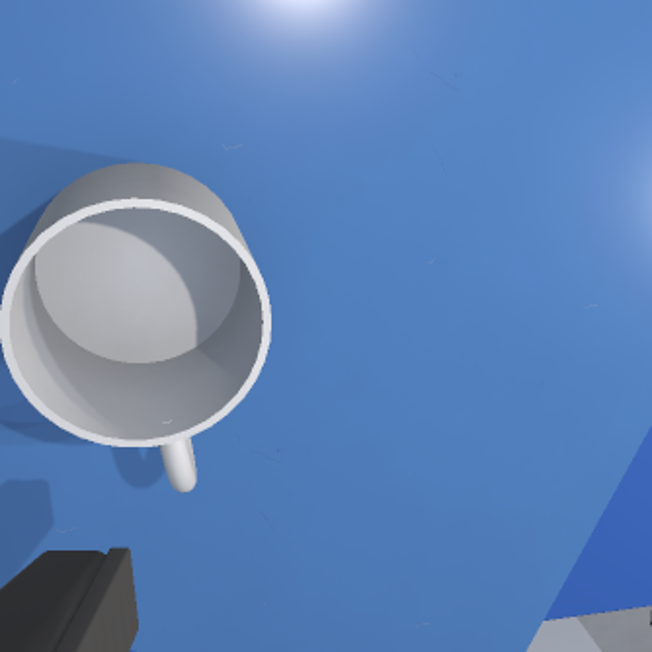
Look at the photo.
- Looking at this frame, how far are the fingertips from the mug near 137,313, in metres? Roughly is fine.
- 0.30 m
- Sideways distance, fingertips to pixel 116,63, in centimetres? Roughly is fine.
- left 11 cm
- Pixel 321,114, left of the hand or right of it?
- left
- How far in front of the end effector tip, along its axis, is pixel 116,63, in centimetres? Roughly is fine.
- 28 cm
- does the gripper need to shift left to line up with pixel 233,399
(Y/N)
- Y
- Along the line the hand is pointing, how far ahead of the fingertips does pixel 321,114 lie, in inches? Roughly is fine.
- 12 in
